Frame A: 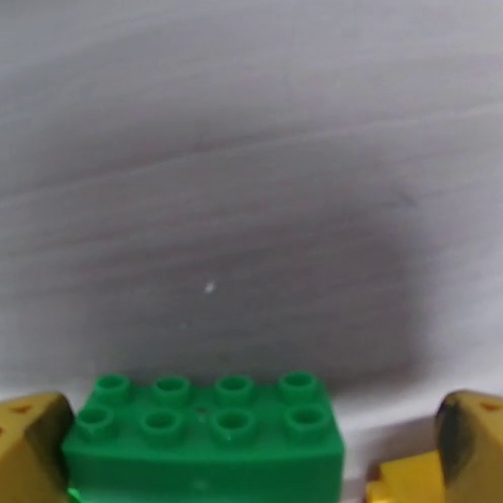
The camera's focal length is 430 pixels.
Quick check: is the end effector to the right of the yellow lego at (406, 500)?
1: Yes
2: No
2
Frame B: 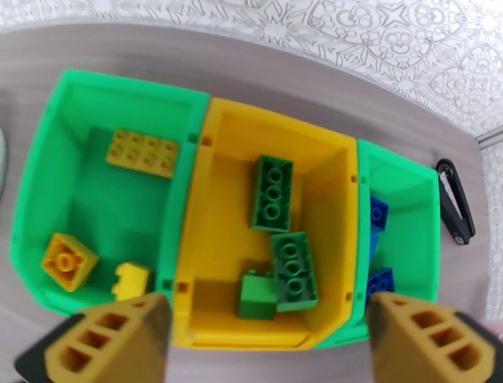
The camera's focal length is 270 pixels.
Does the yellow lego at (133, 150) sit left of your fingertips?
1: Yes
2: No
1
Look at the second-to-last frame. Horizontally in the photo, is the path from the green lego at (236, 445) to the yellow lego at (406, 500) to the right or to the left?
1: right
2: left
1
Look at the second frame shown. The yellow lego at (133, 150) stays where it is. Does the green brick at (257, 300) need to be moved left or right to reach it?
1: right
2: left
2
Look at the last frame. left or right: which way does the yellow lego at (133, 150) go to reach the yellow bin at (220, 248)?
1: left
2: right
2
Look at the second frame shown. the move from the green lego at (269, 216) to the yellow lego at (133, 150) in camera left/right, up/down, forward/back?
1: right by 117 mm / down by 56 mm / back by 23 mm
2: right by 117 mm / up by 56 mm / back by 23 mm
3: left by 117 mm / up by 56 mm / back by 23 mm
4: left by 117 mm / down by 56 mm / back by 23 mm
3
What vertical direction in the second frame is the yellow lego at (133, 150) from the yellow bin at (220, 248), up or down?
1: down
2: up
2
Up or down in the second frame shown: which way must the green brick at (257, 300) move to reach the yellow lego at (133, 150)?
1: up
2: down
1
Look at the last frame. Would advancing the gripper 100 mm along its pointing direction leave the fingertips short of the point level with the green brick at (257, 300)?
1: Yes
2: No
2
